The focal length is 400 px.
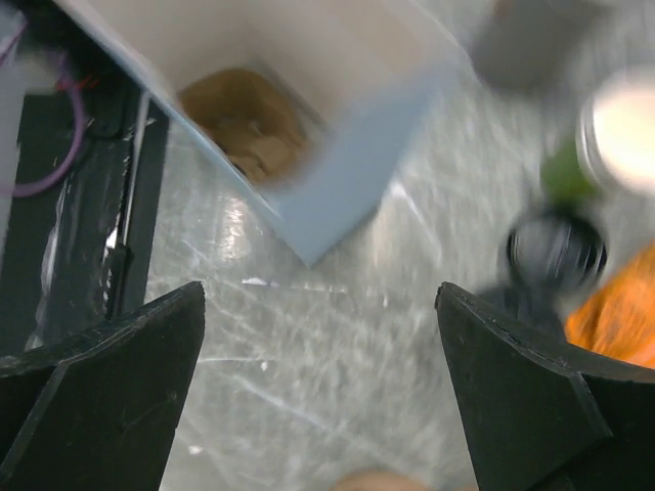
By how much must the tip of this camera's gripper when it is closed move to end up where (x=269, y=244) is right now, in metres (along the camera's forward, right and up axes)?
(0.285, -0.065, 0.017)

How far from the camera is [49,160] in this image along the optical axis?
17.33 inches

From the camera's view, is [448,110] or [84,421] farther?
[448,110]

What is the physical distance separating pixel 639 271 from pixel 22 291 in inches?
25.06

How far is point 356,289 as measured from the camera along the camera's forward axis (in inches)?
16.85

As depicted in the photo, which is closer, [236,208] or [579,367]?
[579,367]

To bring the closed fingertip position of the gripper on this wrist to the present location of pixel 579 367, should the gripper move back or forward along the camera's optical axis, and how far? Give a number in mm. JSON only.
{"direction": "back", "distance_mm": 76}

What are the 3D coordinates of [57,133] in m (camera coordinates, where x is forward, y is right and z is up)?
(0.446, -0.311, 0.123)

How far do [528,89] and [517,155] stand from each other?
2.94 inches

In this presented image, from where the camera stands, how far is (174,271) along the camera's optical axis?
429 millimetres

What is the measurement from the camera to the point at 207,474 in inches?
15.69

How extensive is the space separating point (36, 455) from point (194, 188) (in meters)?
0.40

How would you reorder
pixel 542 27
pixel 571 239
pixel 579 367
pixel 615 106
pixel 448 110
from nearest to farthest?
1. pixel 579 367
2. pixel 615 106
3. pixel 542 27
4. pixel 571 239
5. pixel 448 110

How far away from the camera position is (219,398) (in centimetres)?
41.0

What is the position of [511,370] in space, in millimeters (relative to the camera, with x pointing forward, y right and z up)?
(86, 38, -28)

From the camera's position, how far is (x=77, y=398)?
76 mm

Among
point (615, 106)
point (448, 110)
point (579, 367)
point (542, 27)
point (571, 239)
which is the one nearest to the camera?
point (579, 367)

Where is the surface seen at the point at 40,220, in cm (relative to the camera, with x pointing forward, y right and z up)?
(43.1, -31.9, 2.5)

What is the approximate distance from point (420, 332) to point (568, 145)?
0.23m

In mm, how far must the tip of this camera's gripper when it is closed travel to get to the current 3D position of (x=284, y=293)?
284

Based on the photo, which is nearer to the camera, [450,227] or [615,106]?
[615,106]

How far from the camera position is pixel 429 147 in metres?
0.45

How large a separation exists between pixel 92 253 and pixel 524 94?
0.51m

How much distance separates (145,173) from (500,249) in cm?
40.1

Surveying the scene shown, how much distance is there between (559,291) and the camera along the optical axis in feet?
1.33

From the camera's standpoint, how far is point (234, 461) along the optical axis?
1.314 ft

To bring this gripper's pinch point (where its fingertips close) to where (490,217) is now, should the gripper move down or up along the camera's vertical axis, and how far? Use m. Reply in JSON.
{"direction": "up", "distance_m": 0.047}
